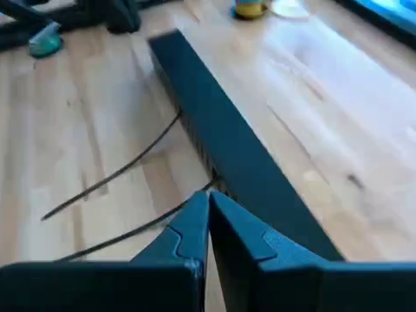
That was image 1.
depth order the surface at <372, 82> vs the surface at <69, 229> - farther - The surface at <372, 82>
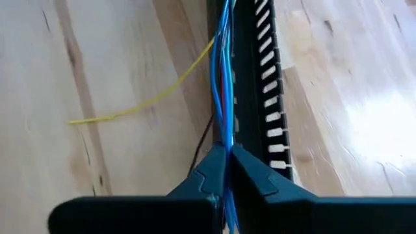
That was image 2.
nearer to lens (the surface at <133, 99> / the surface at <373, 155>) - The surface at <133, 99>
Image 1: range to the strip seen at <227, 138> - 276 mm
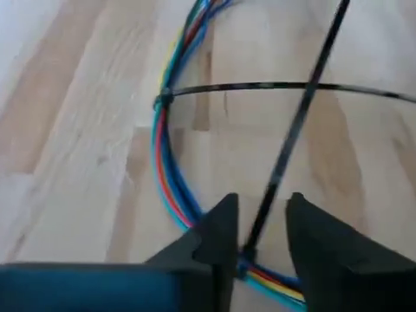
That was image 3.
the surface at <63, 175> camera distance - 149 mm
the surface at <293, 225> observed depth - 91 mm
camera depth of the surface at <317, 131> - 173 mm
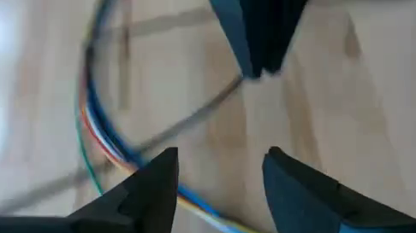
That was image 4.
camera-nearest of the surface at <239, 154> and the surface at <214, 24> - The surface at <239, 154>
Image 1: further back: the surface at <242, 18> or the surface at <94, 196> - The surface at <242, 18>
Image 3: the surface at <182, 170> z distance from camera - 154 mm
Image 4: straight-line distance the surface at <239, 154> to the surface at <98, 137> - 113 mm
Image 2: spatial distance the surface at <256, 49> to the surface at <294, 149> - 110 mm
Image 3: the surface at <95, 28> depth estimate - 214 mm
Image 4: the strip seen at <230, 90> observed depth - 212 mm
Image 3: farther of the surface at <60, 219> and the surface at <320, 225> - The surface at <60, 219>
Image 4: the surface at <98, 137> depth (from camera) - 218 mm
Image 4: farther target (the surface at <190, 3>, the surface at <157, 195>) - The surface at <190, 3>
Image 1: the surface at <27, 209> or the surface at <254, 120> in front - The surface at <27, 209>
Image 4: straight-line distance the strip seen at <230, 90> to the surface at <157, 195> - 149 mm
